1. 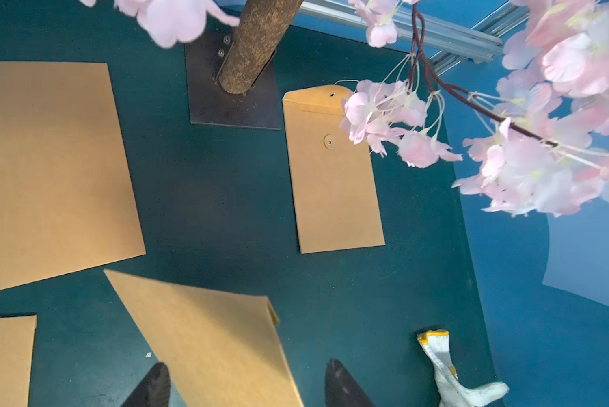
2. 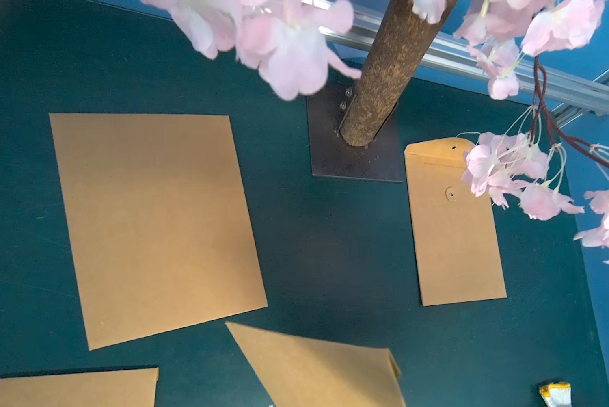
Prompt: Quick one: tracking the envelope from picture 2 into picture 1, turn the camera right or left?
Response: Left.

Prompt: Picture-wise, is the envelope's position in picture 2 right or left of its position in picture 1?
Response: Right.

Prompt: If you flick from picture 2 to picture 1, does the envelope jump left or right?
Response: Left.

